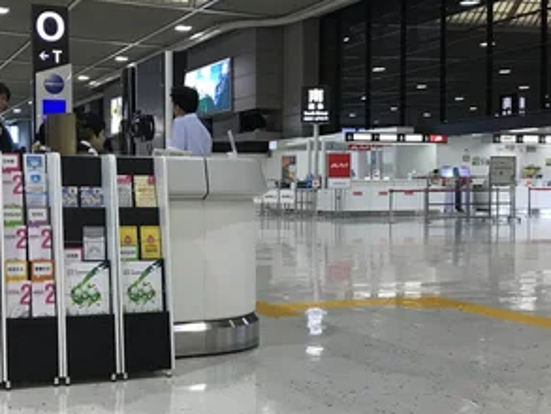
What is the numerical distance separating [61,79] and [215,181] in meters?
8.62

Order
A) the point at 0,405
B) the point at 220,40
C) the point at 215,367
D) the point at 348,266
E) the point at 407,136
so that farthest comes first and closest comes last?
the point at 220,40 > the point at 407,136 > the point at 348,266 > the point at 215,367 > the point at 0,405

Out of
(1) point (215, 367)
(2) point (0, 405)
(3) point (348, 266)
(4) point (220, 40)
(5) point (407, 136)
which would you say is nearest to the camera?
(2) point (0, 405)

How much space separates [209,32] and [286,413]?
2536 centimetres

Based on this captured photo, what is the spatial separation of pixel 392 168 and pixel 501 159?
15.5ft

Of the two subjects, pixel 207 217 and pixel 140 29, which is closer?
pixel 207 217

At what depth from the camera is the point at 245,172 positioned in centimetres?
454

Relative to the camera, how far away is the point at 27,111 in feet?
159

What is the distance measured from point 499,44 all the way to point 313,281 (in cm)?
1429

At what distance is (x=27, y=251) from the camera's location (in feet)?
12.6

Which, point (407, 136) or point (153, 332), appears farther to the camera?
point (407, 136)

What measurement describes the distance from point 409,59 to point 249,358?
1991cm

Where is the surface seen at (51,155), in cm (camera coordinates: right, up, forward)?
(-107, 25, 395)

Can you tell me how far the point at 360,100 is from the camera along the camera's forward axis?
25.7 m

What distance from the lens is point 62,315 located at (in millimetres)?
3826

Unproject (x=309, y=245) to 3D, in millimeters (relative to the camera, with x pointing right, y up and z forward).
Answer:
(521, -600, 12891)

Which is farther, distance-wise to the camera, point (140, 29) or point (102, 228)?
point (140, 29)

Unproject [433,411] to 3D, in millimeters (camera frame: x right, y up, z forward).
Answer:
(632, -818, 3322)

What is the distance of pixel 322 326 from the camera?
5.44 metres

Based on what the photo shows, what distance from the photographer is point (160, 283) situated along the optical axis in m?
4.08

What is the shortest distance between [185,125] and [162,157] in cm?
175

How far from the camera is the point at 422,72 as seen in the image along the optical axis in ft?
77.3

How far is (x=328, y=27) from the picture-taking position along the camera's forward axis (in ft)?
84.4
